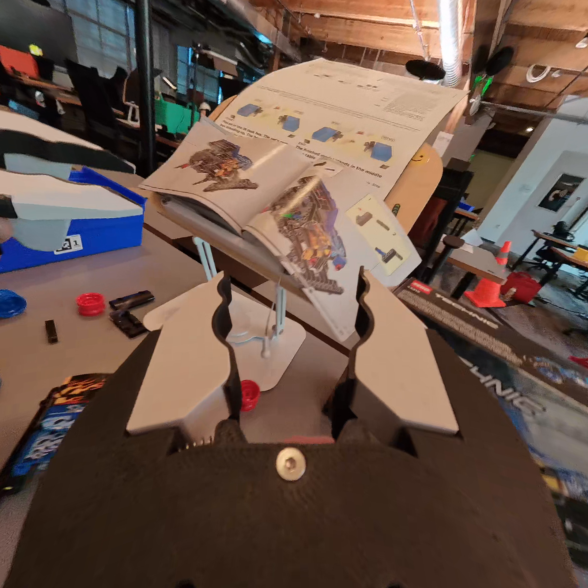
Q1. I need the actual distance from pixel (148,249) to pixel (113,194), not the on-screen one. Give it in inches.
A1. 16.5in

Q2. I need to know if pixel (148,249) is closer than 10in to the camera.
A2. Nope

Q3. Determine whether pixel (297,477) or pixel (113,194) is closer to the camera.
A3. Pixel (297,477)

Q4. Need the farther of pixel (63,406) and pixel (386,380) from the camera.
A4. Pixel (63,406)

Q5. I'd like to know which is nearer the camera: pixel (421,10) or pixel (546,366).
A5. Pixel (546,366)

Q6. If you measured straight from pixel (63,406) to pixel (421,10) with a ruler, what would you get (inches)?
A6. 246.6in

